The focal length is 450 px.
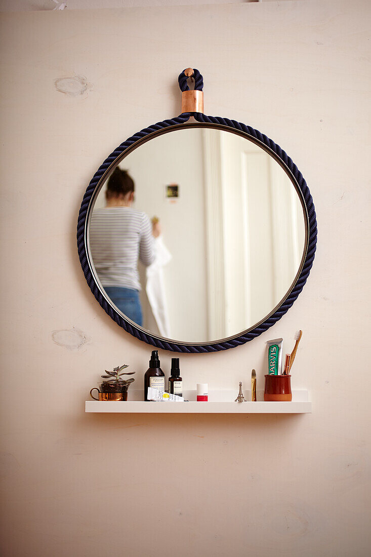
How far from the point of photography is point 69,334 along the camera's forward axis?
1.22 meters

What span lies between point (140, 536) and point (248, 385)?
0.48 m

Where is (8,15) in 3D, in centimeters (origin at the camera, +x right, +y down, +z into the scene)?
(-52, -77, 131)

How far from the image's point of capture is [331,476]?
114 cm

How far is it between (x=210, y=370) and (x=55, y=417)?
1.44 ft

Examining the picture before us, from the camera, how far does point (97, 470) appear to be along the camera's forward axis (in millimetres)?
1179

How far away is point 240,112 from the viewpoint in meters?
1.24

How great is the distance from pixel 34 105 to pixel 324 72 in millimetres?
826

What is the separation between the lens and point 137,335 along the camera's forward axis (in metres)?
1.17

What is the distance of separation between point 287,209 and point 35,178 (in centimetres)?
71

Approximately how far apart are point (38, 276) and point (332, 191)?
2.77 feet

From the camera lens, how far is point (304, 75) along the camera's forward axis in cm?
124

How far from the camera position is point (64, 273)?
1239mm

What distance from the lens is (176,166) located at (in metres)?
1.21

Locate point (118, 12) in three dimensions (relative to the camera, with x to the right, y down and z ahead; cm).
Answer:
(-19, -77, 129)

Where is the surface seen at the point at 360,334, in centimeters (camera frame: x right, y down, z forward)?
(46, 15, 117)

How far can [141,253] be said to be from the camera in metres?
1.20

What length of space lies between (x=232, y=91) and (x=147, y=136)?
27 cm
